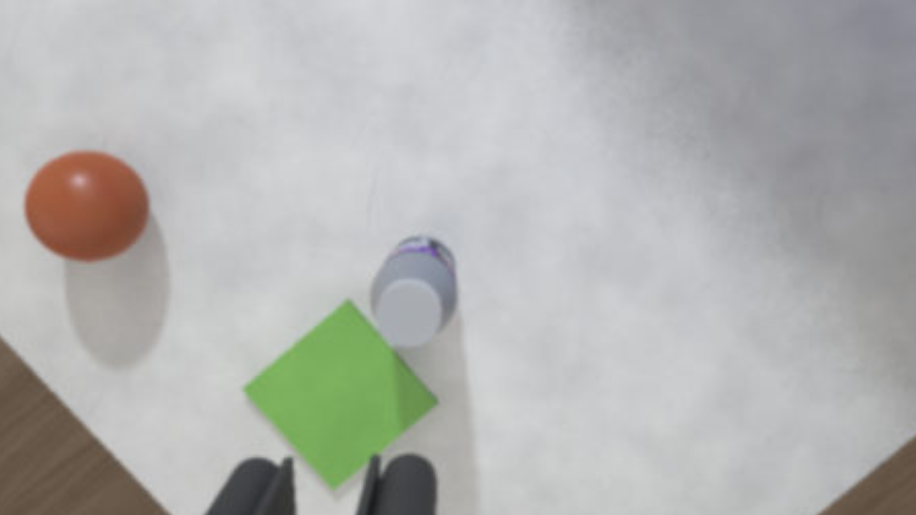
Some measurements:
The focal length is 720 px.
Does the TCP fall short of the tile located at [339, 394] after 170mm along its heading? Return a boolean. True
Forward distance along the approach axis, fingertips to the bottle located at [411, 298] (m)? 0.180m.
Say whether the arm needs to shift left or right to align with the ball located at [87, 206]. Left.
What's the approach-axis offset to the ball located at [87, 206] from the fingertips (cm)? 25.5cm.
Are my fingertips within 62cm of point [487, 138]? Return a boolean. True
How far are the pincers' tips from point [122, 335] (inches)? 14.8in.
